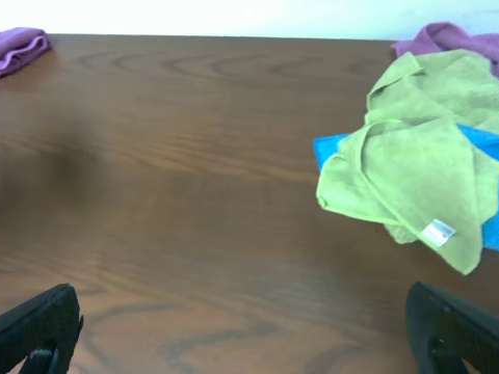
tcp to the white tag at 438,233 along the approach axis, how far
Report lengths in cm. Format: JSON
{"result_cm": 21.3}
